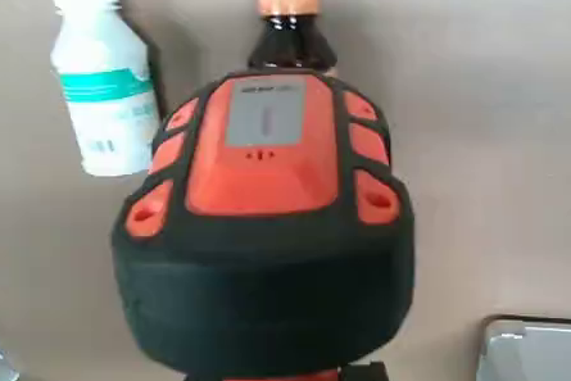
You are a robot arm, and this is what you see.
**Question:** To pick up the orange-and-black barcode scanner at (263, 237), how wide is it across in inches? Answer in JSON.
**Answer:** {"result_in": 2.0}

**Question:** What's the depth to the brown bottle at (293, 42) in inches? Answer in JSON.
**Answer:** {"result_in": 9.0}

